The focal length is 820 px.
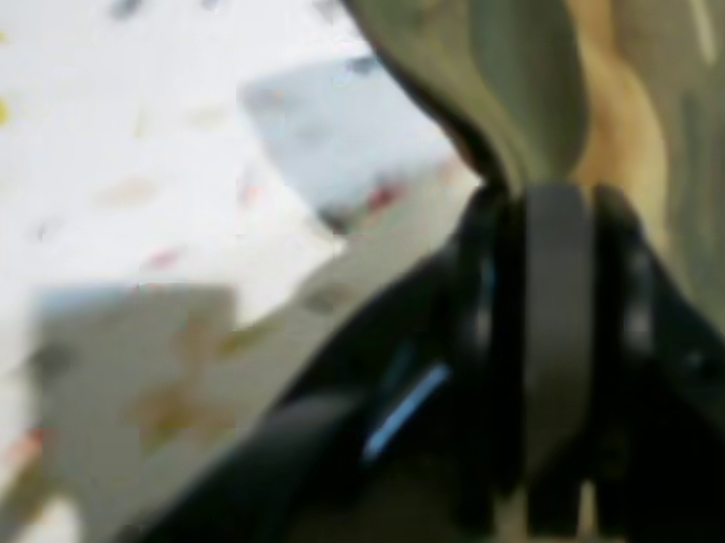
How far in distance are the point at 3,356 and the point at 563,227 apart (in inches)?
5.62

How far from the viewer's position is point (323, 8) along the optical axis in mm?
221

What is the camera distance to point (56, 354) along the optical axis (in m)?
0.197

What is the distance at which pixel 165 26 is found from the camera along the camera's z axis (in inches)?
8.73

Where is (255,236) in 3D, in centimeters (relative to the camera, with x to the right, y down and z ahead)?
(-2.3, -0.8, 20.2)

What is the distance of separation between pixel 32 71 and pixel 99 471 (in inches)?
3.87

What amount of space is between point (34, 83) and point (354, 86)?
75 millimetres

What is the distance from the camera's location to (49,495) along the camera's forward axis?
187 mm

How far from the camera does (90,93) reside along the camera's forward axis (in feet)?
0.713

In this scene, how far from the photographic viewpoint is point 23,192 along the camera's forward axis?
21.0 cm

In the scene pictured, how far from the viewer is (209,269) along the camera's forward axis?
0.655ft

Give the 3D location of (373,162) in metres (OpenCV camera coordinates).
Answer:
(0.004, -0.026, 0.205)

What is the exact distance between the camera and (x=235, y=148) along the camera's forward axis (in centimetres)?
20.9

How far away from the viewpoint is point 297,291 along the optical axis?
196 mm

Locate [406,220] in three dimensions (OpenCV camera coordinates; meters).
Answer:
(0.011, -0.012, 0.199)
